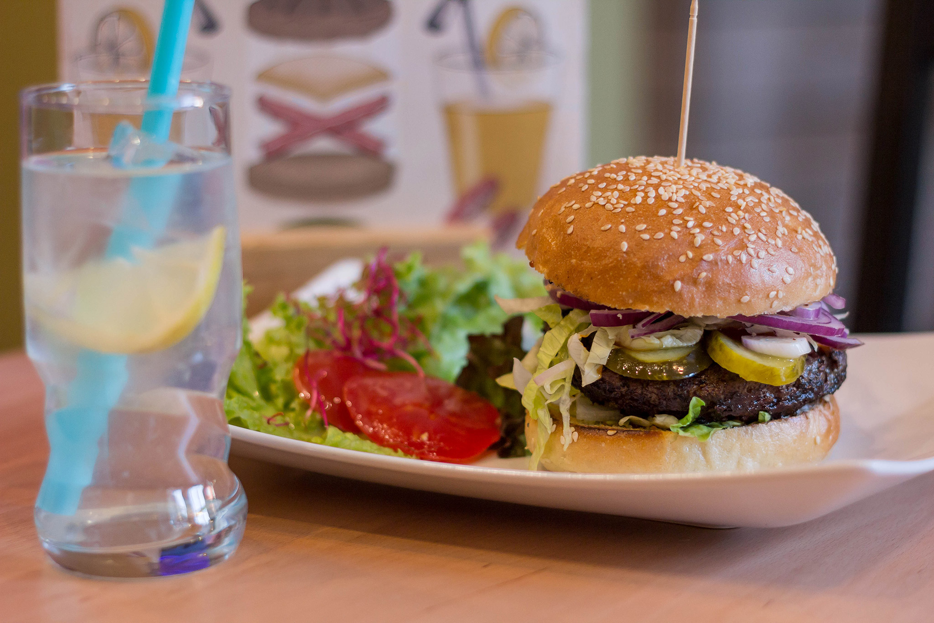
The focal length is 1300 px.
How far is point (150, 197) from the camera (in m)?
0.369
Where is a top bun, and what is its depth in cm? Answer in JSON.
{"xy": [678, 240], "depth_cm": 44.6}
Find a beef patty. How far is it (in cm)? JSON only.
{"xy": [719, 391], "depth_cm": 45.3}
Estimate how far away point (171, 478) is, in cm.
38.7
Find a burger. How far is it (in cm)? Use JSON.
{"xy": [680, 322], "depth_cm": 46.3}
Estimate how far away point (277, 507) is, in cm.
43.6
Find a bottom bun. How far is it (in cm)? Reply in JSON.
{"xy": [691, 451], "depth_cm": 44.9}
